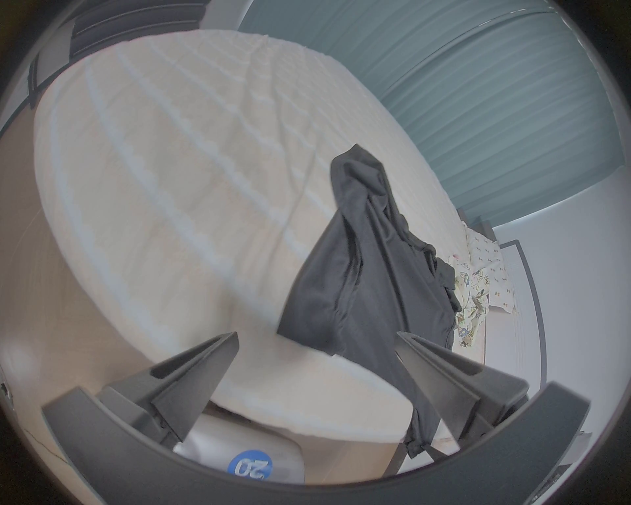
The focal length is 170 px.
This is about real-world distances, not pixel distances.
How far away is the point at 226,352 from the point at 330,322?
12.4 cm

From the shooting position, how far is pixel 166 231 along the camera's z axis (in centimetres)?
11.7

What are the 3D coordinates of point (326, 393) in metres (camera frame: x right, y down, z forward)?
(0.013, 0.157, 0.156)

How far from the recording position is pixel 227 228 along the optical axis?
0.151 metres

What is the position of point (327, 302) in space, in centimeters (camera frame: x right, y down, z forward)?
(1.4, 5.6, 18.6)

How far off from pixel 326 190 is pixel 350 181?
0.192ft

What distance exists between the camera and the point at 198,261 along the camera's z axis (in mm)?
128

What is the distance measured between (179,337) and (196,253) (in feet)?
0.231

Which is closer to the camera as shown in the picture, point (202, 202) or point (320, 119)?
point (202, 202)

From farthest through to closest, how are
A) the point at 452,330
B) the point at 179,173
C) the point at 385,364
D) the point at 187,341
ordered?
the point at 452,330, the point at 385,364, the point at 179,173, the point at 187,341

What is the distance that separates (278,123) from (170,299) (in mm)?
275

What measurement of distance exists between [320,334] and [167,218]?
18.6 cm

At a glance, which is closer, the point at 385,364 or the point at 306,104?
the point at 385,364

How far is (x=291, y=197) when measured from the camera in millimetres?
203

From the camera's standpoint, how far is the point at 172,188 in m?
0.126

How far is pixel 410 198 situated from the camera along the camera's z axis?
1.532 ft

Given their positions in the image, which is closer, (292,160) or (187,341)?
(187,341)

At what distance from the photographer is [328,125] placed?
32.0 cm

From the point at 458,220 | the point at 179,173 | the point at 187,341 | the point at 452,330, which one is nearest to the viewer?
the point at 187,341

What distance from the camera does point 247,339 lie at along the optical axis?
0.133 metres

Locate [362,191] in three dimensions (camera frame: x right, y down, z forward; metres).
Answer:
(0.082, -0.105, 0.279)

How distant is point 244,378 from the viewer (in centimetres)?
12.0

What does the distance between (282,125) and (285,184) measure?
12.4 cm
